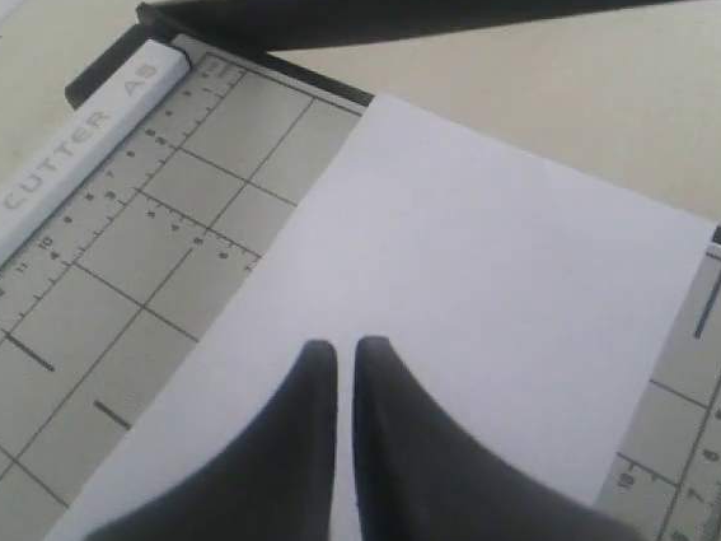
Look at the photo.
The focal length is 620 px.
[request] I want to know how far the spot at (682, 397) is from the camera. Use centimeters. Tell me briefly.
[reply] Looking through the camera, the spot at (682, 397) is about 16.1 cm away.
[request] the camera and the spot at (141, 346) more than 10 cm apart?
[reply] yep
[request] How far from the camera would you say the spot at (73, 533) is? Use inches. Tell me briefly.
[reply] The spot at (73, 533) is at a depth of 6.3 in.
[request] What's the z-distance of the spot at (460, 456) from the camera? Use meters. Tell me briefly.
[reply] The camera is separated from the spot at (460, 456) by 0.080 m.
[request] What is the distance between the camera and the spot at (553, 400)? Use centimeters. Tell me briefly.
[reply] From the lens, the spot at (553, 400) is about 16.4 cm away.
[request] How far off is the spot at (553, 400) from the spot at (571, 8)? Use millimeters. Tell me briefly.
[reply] The estimated distance from the spot at (553, 400) to the spot at (571, 8) is 94 mm.
